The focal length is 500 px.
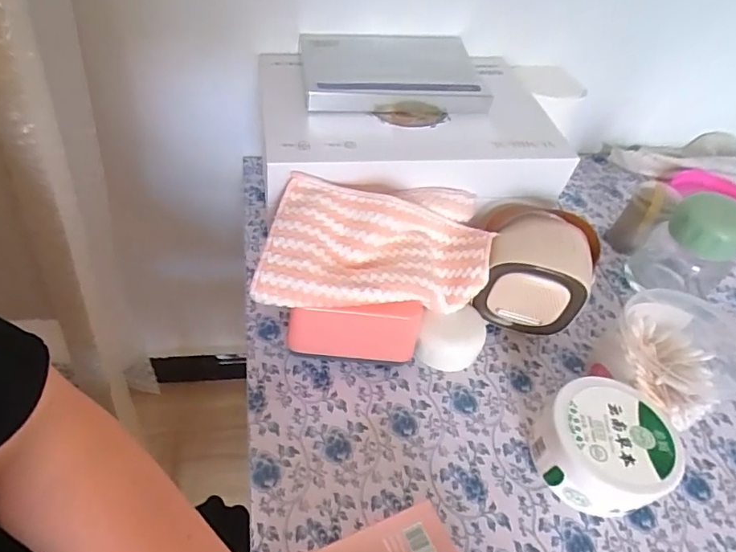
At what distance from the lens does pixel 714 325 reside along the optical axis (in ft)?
1.874

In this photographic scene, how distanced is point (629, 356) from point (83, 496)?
0.433 m

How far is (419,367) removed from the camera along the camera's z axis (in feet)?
1.542

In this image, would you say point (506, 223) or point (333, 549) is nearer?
point (333, 549)

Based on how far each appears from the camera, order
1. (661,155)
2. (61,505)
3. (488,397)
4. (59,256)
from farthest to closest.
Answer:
1. (661,155)
2. (488,397)
3. (59,256)
4. (61,505)

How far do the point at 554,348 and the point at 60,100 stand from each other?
0.488 m

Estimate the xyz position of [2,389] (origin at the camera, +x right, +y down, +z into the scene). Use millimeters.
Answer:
(-208, 65, 263)

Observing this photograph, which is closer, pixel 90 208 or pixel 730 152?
pixel 90 208

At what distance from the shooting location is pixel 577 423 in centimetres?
39.5

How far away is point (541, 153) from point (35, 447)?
0.461 metres

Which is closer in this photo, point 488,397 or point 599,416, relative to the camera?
point 599,416

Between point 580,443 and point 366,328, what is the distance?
0.179 m

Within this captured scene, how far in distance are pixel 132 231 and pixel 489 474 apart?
2.015ft

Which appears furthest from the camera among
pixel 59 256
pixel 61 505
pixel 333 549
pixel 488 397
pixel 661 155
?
pixel 661 155

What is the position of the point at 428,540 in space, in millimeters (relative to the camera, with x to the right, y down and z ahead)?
(38, 170, 325)

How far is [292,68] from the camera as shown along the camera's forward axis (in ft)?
1.791

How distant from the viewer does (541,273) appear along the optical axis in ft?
1.477

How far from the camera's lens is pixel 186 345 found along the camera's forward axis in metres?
0.960

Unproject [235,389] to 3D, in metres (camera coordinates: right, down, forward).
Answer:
(-0.289, 0.245, 1.048)

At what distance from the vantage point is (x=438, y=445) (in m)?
0.422

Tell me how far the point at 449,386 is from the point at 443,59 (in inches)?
13.14

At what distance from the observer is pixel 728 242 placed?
1.629 feet

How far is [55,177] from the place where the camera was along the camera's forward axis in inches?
14.08
